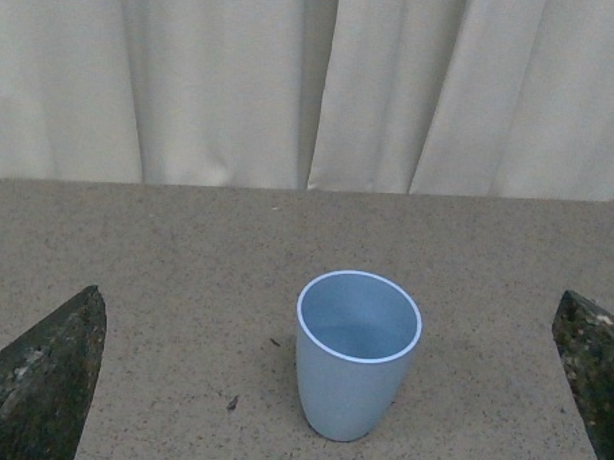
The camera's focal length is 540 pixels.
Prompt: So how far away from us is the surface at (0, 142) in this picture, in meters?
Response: The surface at (0, 142) sits about 0.602 m away.

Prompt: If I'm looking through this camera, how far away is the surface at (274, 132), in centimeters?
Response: Looks like 61.6 cm.

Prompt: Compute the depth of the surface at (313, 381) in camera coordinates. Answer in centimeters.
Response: 35.1 cm or so.

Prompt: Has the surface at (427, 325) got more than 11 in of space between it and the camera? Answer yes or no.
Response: Yes.

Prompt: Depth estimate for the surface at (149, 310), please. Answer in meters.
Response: The surface at (149, 310) sits about 0.473 m away.

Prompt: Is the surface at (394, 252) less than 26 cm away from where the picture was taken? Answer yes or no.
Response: No.

